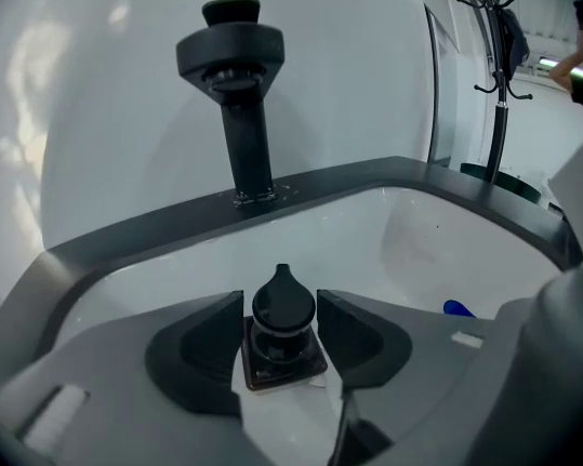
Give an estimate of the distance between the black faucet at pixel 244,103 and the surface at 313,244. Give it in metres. 0.157 m
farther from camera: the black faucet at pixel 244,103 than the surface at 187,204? No
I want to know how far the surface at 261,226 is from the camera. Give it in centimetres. 15.2 cm
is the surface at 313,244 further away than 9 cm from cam Yes
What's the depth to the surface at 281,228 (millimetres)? 160 mm
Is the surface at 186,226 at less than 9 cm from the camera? No
